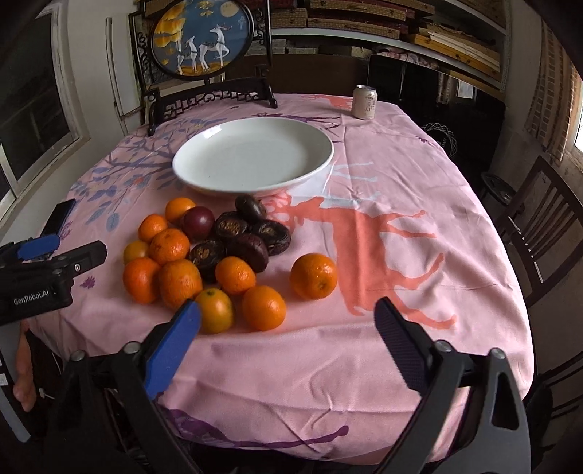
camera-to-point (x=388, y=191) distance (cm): 29.6
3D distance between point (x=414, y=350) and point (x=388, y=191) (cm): 27.2
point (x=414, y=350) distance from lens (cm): 6.6
